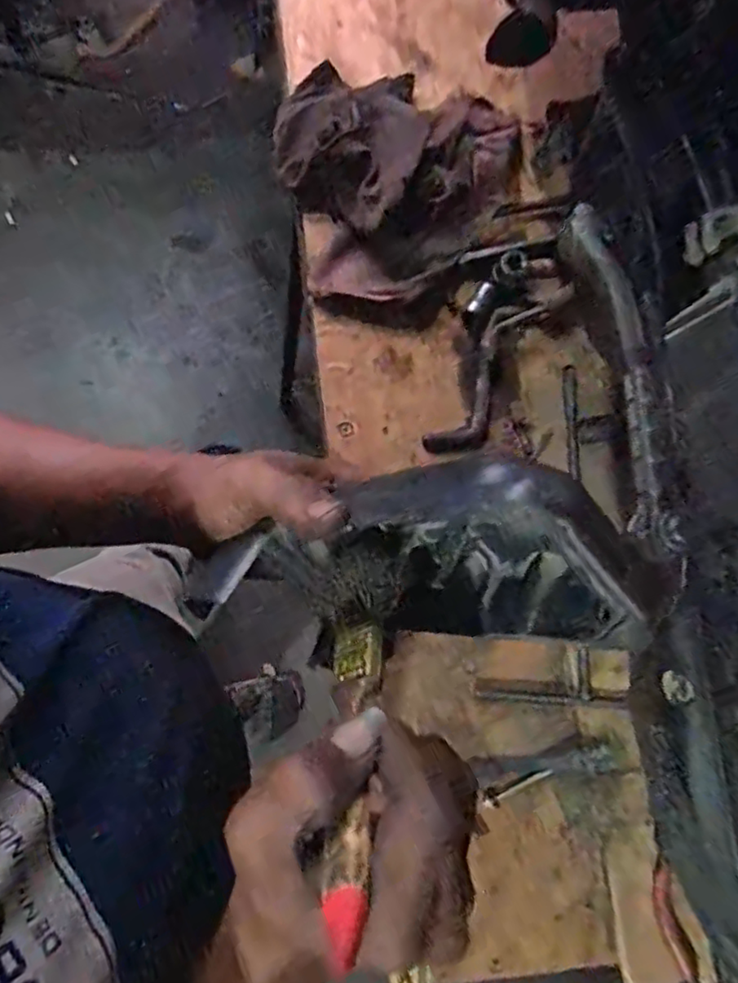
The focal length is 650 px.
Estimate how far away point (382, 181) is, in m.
0.616
